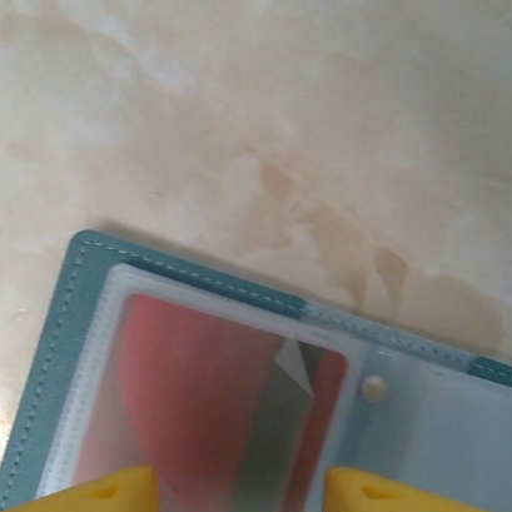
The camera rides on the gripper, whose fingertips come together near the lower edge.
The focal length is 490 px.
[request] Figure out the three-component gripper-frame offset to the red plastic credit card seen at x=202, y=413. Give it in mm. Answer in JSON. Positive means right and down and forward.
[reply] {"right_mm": -9, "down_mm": 0, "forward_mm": 23}
